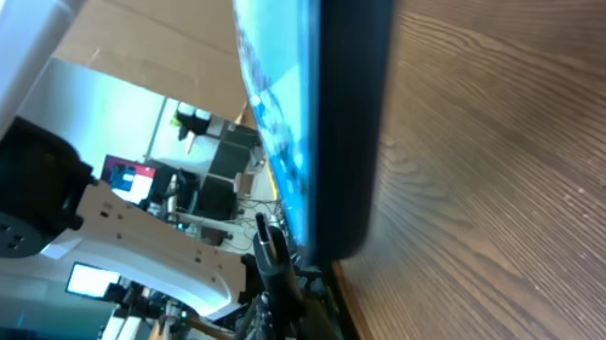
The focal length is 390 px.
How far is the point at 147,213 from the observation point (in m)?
0.389

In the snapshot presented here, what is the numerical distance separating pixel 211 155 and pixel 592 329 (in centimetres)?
399.4

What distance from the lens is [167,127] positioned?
3.929 metres

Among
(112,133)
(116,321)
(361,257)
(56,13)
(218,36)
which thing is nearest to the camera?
(56,13)

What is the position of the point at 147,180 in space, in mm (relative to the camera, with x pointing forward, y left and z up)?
(3118, 1243, -87)

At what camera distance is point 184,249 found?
40.4cm

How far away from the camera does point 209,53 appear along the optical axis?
90.4 centimetres

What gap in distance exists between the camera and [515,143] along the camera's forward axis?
0.357 metres

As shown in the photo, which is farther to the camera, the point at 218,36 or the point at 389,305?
the point at 218,36

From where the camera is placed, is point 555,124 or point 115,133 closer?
point 555,124

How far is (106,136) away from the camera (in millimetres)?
3868

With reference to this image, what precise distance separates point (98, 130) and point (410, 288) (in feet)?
13.320

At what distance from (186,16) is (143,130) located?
3349 mm

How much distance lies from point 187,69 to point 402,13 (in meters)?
0.516

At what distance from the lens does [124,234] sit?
356mm

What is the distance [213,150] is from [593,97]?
3.942m

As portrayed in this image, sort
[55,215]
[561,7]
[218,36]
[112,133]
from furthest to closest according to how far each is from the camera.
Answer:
[112,133] → [218,36] → [561,7] → [55,215]

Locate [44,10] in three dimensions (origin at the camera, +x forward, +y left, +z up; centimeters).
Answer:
(19.6, 13.1, 8.1)

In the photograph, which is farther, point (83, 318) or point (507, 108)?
point (83, 318)

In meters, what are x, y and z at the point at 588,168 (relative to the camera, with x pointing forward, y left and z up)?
(0.292, -0.212, 0.001)

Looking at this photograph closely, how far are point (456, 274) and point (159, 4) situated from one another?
0.802m

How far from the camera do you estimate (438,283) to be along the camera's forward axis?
390 millimetres

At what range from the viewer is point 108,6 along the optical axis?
0.831 meters
